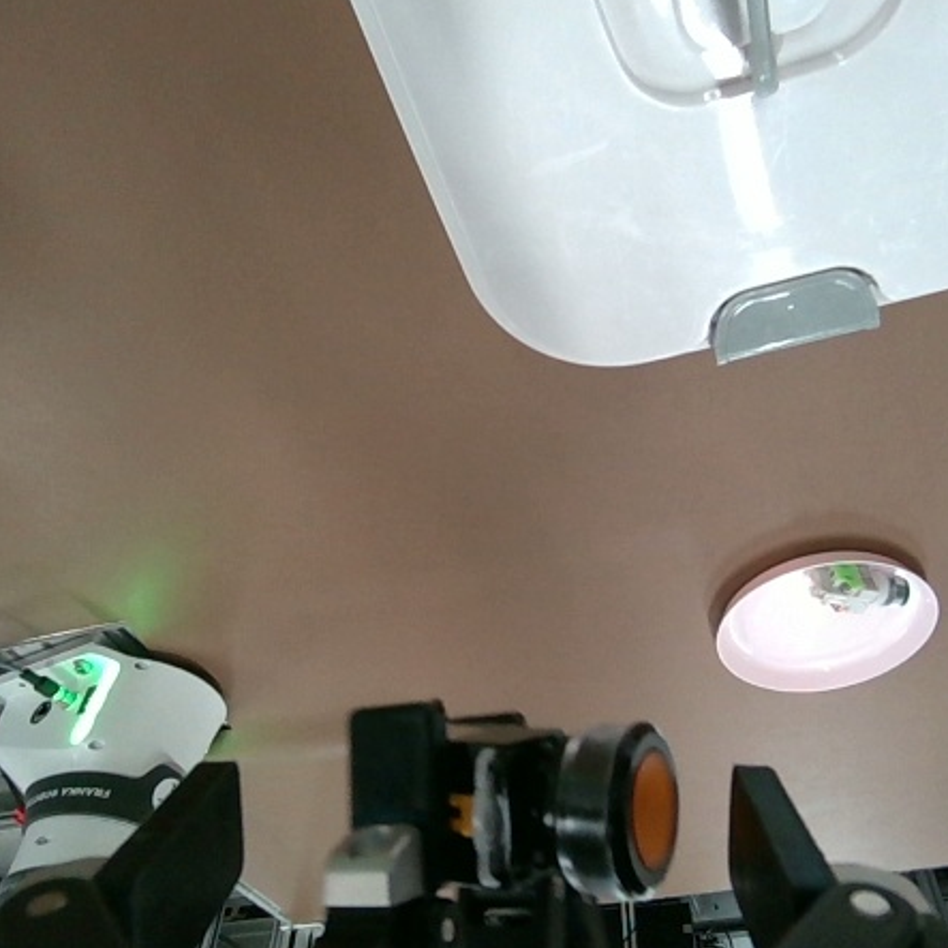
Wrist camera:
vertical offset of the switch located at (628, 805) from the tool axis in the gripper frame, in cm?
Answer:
down: 5.8
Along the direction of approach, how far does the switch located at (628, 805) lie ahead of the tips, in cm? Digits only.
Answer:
12.4
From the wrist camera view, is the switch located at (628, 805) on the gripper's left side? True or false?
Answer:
false
